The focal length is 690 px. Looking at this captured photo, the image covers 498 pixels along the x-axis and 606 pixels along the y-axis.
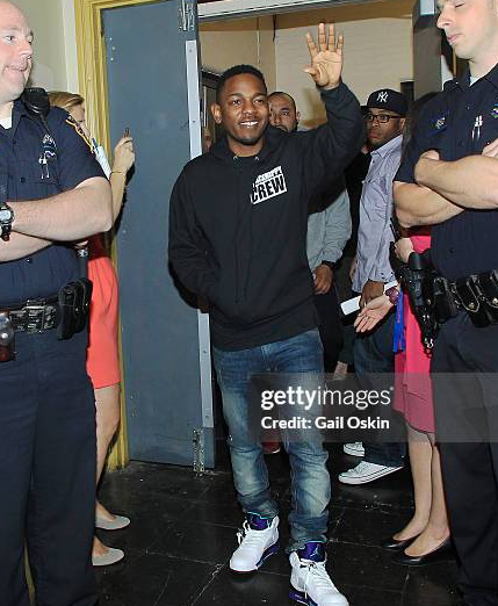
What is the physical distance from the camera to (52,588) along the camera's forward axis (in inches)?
80.0

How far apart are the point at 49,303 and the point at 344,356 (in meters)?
2.66

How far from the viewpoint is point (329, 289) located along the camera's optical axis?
12.0 ft

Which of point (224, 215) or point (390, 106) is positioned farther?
point (390, 106)

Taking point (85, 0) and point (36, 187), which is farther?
point (85, 0)

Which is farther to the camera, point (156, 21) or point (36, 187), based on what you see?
point (156, 21)

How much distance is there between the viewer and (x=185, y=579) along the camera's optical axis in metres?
2.65

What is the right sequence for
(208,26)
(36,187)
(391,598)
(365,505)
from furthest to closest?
(208,26), (365,505), (391,598), (36,187)

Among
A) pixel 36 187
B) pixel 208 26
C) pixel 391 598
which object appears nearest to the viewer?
pixel 36 187

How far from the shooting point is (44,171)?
1.99m

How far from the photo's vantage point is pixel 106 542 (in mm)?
2963

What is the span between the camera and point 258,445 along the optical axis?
2.68 meters

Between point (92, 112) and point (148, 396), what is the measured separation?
1.53m

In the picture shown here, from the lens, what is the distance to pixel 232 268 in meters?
2.54

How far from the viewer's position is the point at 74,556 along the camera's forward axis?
2.06 meters

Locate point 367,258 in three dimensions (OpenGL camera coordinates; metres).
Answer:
(0.58, 0.22, -3.41)

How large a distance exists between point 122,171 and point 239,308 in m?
1.09

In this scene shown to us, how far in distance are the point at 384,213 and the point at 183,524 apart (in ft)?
5.62

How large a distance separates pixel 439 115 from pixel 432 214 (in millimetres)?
346

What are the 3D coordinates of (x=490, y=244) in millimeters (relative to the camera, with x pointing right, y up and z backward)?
(684, 166, -1958)

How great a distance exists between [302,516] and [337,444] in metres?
1.49

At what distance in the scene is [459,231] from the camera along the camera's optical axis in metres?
2.05

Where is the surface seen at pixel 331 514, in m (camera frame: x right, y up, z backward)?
(0.37, -0.95, -3.14)
